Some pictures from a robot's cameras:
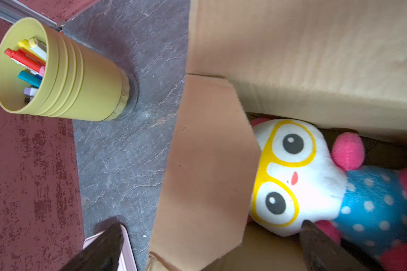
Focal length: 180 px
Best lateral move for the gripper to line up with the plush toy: right.
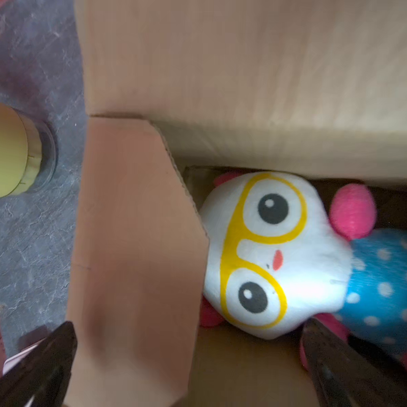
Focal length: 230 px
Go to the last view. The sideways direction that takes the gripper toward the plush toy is right.
